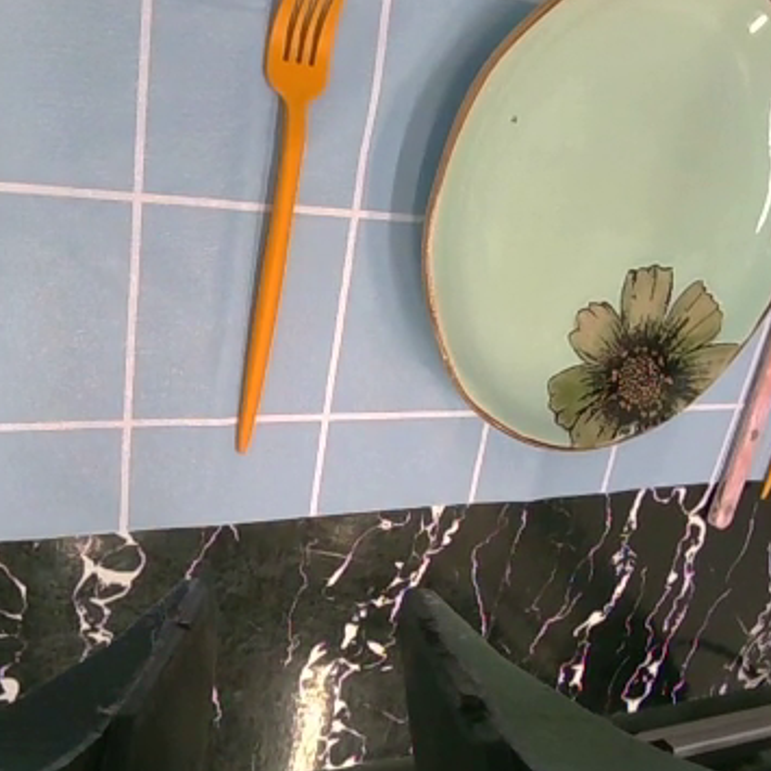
1. Find which of the pale green flower-printed plate at x=624, y=187 and the slim orange utensil at x=309, y=9 is closer to the robot's fingertips.
the slim orange utensil
